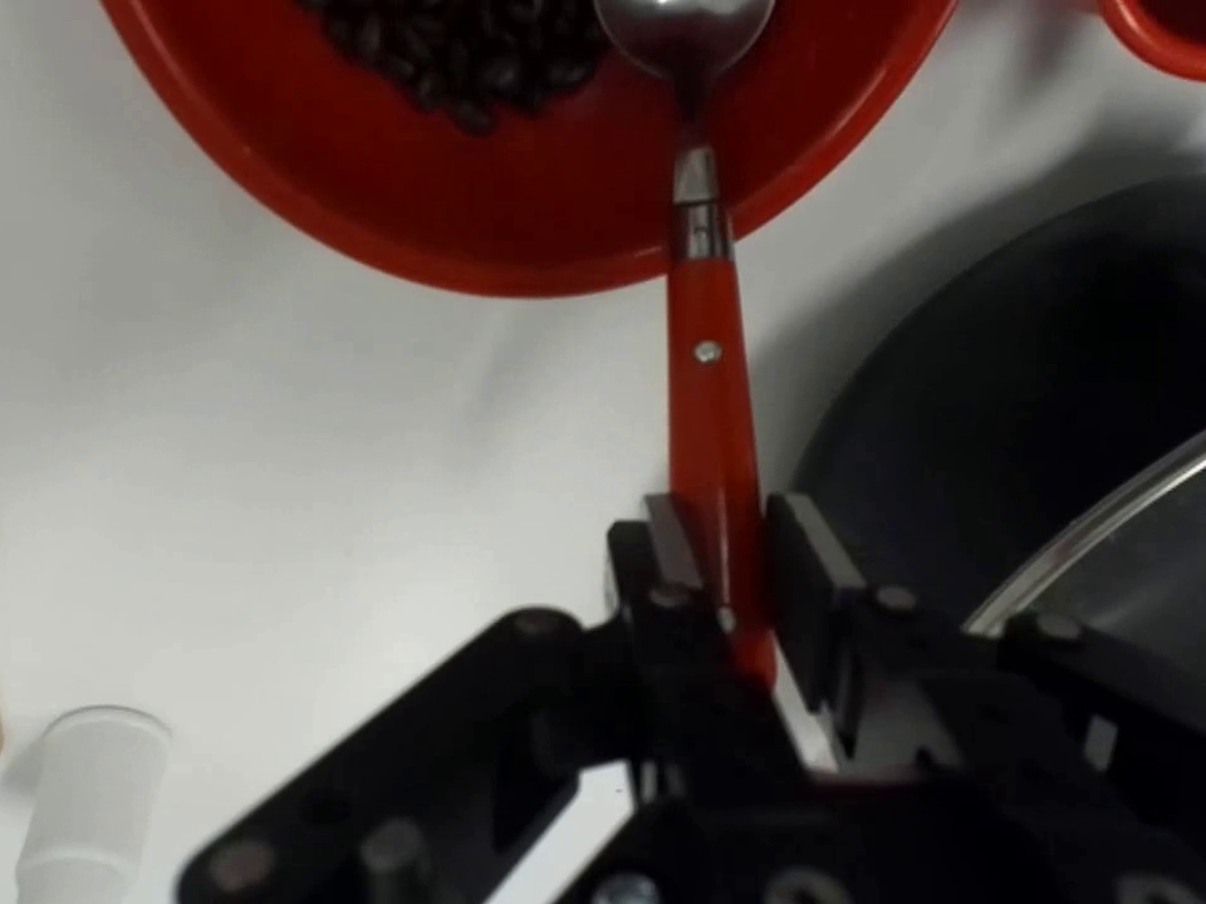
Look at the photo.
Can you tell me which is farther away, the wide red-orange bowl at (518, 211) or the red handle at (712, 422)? the wide red-orange bowl
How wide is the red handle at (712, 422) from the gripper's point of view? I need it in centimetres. 1.6 cm
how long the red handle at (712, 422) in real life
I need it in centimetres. 6.7 cm
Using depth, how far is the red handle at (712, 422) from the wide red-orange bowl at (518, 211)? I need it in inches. 2.9 in
